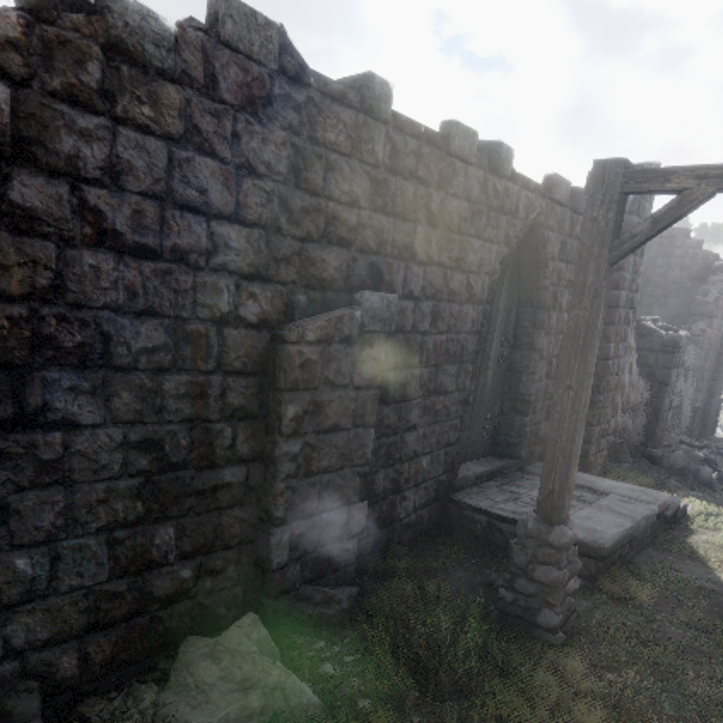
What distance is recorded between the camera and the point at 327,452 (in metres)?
5.50

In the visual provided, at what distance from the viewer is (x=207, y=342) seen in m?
4.59

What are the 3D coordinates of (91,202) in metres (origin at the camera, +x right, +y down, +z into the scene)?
(-1.79, -1.03, 3.81)

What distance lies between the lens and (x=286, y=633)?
506 centimetres

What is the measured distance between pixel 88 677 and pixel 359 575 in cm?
324

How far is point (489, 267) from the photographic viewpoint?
790 centimetres

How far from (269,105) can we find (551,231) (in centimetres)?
578

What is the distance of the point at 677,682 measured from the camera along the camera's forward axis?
4978 mm

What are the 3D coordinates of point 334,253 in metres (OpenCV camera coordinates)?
(-0.26, -1.01, 5.53)

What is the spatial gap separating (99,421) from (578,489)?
25.6ft

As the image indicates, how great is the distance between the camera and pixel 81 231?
3.78 meters

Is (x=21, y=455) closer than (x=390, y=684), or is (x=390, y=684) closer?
(x=21, y=455)

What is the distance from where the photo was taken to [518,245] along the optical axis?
9.01 meters

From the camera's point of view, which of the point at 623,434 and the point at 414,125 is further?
the point at 623,434

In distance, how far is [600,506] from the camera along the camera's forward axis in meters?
8.15

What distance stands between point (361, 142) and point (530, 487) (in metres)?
6.07

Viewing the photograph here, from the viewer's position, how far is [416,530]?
760 centimetres

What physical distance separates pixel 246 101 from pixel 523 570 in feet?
16.8

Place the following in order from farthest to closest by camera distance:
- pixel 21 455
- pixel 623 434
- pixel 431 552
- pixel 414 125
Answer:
pixel 623 434, pixel 431 552, pixel 414 125, pixel 21 455

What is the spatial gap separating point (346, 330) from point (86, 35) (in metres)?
2.89

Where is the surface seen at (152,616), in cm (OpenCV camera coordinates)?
(-179, 219, 445)

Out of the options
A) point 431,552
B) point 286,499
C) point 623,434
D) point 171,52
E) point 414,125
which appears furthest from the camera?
point 623,434

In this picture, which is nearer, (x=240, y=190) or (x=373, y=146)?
(x=240, y=190)
